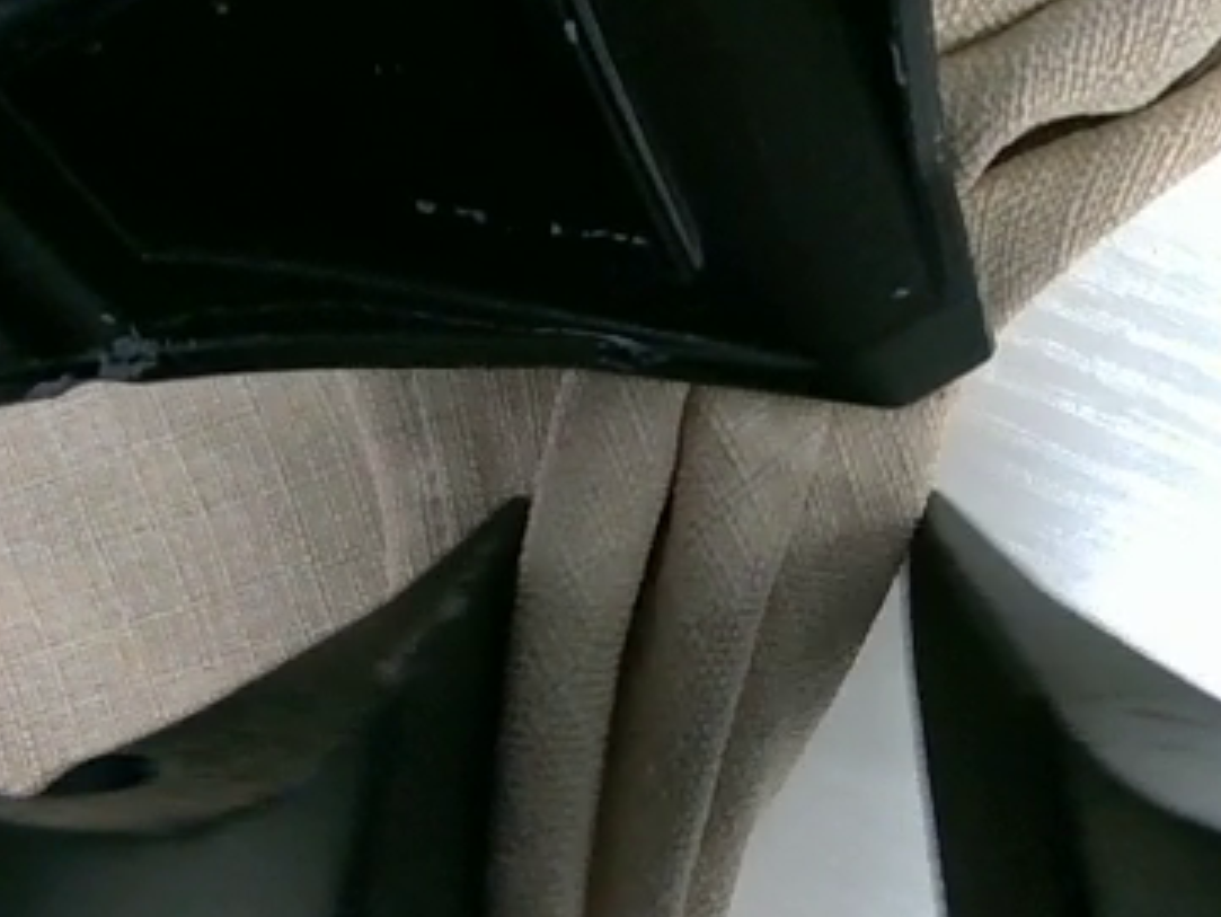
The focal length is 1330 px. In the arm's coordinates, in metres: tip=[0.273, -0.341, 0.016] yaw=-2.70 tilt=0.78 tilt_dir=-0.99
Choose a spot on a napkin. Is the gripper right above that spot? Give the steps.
Napkin: at (644, 722)
Spot straight below the gripper: (714, 519)
Gap right in the image ≈ -0.005 m
Gap up in the image ≈ -0.018 m
Image right, in the arm's axes = (cos(yaw), sin(yaw)) = (cos(-2.70), sin(-2.70)) = (-0.904, -0.427)
Image up, in the arm's axes = (-sin(yaw), cos(yaw)) = (0.427, -0.904)
Move = gap right × image right + gap up × image up = -0.005 × (-0.904, -0.427) + (-0.018) × (0.427, -0.904) = (-0.003, 0.018) m
New position = tip + move = (0.273, -0.341) + (-0.003, 0.018) = (0.270, -0.323) m
Distance to move = √((-0.003)² + 0.018²) = 0.018 m
Lined up (within 0.02 m)? 0.018 < 0.02, so yes
